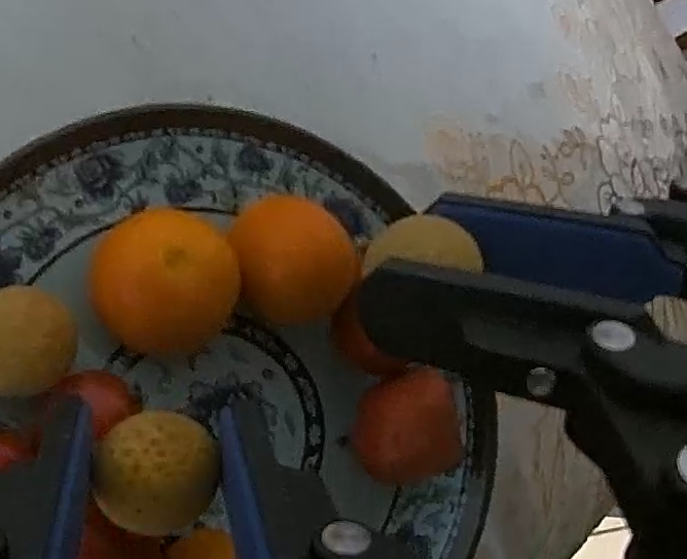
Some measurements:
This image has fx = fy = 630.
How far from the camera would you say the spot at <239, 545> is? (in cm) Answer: 9.4 cm.
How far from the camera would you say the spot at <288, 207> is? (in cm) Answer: 16.1 cm.
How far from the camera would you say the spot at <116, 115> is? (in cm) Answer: 15.1 cm.
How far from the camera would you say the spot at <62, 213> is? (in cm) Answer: 14.8 cm.
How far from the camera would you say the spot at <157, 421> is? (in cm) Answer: 11.2 cm.
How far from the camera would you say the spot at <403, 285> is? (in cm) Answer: 11.1 cm.
